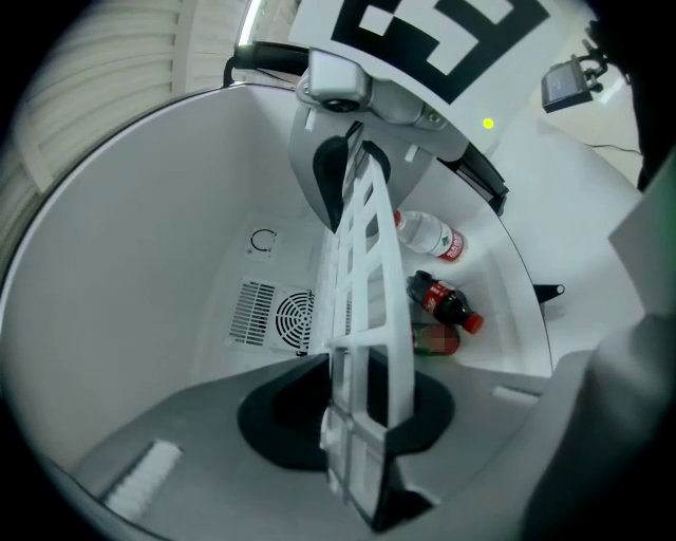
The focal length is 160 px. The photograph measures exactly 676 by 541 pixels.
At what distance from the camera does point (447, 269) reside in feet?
0.90

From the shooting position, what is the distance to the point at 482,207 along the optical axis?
0.22m

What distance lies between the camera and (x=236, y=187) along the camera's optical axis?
17.7 centimetres

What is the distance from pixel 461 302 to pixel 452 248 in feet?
0.28

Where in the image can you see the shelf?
(365, 264)

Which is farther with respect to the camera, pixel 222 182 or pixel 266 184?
pixel 266 184

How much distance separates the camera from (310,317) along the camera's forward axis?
0.22m

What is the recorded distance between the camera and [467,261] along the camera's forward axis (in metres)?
0.24

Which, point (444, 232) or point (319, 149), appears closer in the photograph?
point (319, 149)

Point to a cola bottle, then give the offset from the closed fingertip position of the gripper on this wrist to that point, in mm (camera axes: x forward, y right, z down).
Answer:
(443,301), offset (112, 153, 0)

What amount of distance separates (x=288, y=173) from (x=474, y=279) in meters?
0.34

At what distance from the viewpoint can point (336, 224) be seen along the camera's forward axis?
0.14 m

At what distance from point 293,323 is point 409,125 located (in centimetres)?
24.0

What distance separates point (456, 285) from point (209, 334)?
396 millimetres

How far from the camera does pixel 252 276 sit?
22.3 cm

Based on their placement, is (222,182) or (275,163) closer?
(222,182)

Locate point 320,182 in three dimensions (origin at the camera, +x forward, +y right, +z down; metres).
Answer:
(0.115, -0.015, -0.067)

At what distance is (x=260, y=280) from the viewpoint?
22.4 cm

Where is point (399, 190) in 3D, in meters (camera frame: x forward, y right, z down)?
(0.106, 0.044, -0.056)

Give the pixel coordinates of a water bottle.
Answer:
(428, 235)
